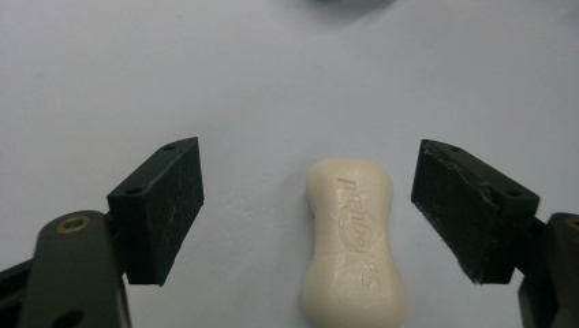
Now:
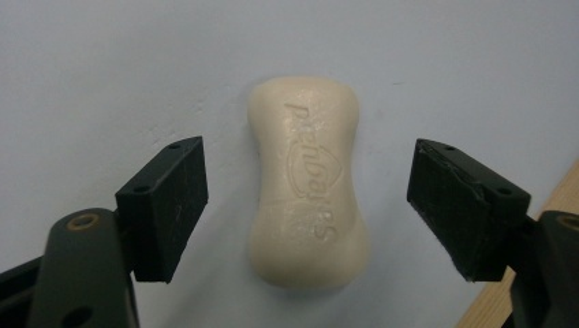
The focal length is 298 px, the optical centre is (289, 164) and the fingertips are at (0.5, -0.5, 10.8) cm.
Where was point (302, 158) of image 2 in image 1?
[351, 219]
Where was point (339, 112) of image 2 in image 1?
[379, 186]
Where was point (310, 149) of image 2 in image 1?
[357, 213]
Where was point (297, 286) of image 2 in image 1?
[345, 326]
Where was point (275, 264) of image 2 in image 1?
[327, 305]
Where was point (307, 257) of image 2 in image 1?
[356, 301]
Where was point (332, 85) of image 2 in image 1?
[373, 165]
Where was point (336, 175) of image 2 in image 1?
[378, 235]
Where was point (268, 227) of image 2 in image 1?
[322, 273]
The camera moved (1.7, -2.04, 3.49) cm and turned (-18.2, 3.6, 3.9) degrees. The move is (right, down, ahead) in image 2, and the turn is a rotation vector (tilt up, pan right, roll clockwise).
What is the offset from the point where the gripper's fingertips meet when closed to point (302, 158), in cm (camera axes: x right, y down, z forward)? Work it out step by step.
Same point in image 1: (351, 219)
Lens distortion: small
Corrected for the turn = (351, 219) rotated by (18.2, -3.6, -3.9) degrees = (332, 120)
Shift in y = 120 - 158 = -38 px
Pixels from centre = 120 - 164 = -44 px
Depth = (focal length * move down - pixels from centre * move ahead) / shift = (298 * (-2.04) - (-44) * 3.49) / (-38) = (-607.92 - (-153.56)) / (-38) = -454.36 / (-38) = 12.0 cm
Right of the camera = (x - centre x) * depth / focal length = (302 - 289) * 12.0 / 298 = 0.5 cm
Down from the camera = (y - centre y) * depth / focal length = (158 - 164) * 12.0 / 298 = -0.2 cm
From the fingertips = (right, down, depth) - fingertips = (0.5, -0.2, 12.0) - (0.5, -0.5, 10.8) = (0.0, 0.3, 1.2) cm
Would closing now pinch that exact spot? maybe
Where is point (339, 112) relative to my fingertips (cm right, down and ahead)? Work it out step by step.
Same point in image 1: (379, 186)
Lens distortion: small
Corrected for the turn = (379, 186) rotated by (18.2, -3.6, -3.9) degrees = (359, 85)
Shift in y = 85 - 112 = -27 px
Pixels from centre = 85 - 164 = -79 px
Depth = (focal length * move down - pixels from centre * move ahead) / shift = (298 * (-2.04) - (-79) * 3.49) / (-27) = (-607.92 - (-275.71)) / (-27) = -332.21 / (-27) = 12.3 cm
Right of the camera = (x - centre x) * depth / focal length = (339 - 289) * 12.3 / 298 = 2.1 cm
Down from the camera = (y - centre y) * depth / focal length = (112 - 164) * 12.3 / 298 = -2.1 cm
From the fingertips = (right, down, depth) - fingertips = (2.1, -2.1, 12.3) - (0.5, -0.5, 10.8) = (1.6, -1.6, 1.5) cm
Would closing now pinch that exact spot? no
